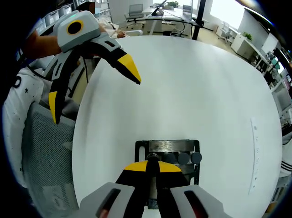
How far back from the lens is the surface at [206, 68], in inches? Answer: 11.2 in
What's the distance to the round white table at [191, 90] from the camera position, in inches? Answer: 9.7 in
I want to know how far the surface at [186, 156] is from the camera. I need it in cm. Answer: 12.9 cm
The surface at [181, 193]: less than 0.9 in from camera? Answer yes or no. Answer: no
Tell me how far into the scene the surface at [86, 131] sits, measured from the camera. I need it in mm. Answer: 209 mm
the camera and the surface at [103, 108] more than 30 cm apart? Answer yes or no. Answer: no
